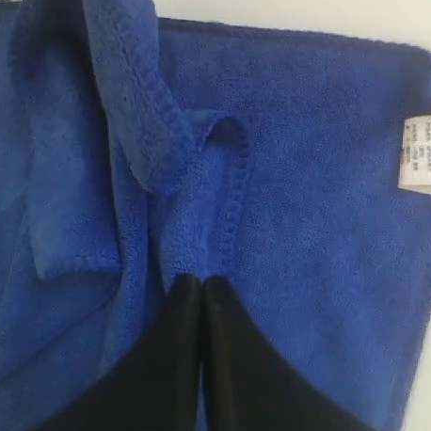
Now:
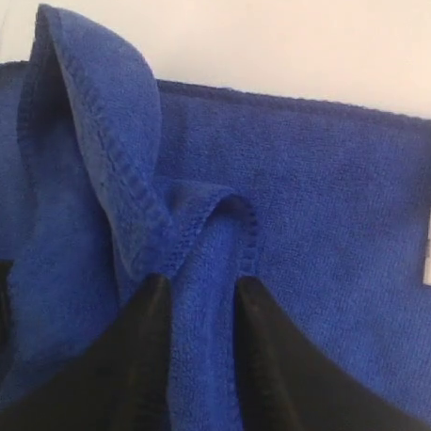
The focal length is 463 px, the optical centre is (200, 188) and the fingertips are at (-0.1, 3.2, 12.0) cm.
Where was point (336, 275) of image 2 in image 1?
[321, 187]
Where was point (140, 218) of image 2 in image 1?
[163, 131]
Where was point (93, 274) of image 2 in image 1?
[90, 196]
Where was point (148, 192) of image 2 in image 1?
[172, 107]
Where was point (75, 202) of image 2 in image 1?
[68, 131]
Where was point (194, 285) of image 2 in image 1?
[191, 203]
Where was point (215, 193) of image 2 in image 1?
[212, 116]
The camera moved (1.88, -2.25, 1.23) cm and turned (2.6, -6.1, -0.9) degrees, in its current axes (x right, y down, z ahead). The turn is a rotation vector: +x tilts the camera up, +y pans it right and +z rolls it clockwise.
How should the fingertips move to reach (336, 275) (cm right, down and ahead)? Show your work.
In image 1: (321, 187)
Lens distortion: small
Corrected for the turn = (321, 187) rotated by (-2.6, 6.1, 0.9) degrees = (375, 211)
Parallax in y = 211 - 275 = -64 px
Pixels from centre = 211 - 188 = 23 px
Depth = (focal length * move down - pixels from centre * move ahead) / parallax = (463 * (-2.25) - 23 * 1.23) / (-64) = (-1041.75 - 28.29) / (-64) = -1070.04 / (-64) = 16.7 cm
Right of the camera = (x - centre x) * depth / focal length = (336 - 200) * 16.7 / 463 = 4.9 cm
Down from the camera = (y - centre y) * depth / focal length = (275 - 188) * 16.7 / 463 = 3.1 cm
Offset = (right, down, depth) - fingertips = (4.9, 3.1, 16.7) - (-0.1, 3.2, 12.0) = (5.0, -0.1, 4.7) cm
Between the fingers? no
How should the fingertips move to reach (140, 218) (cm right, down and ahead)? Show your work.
In image 1: (163, 131)
Lens distortion: small
Corrected for the turn = (163, 131) rotated by (-2.6, 6.1, 0.9) degrees = (213, 152)
Parallax in x = 213 - 140 = 73 px
Pixels from centre = 213 - 200 = 13 px
Depth = (focal length * move right - pixels from centre * move ahead) / parallax = (463 * 1.88 - 13 * 1.23) / 73 = (870.44 - 15.99) / 73 = 854.45 / 73 = 11.7 cm
Right of the camera = (x - centre x) * depth / focal length = (140 - 200) * 11.7 / 463 = -1.5 cm
Down from the camera = (y - centre y) * depth / focal length = (218 - 188) * 11.7 / 463 = 0.8 cm
Offset = (right, down, depth) - fingertips = (-1.5, 0.8, 11.7) - (-0.1, 3.2, 12.0) = (-1.4, -2.4, -0.3) cm
Between the fingers? no
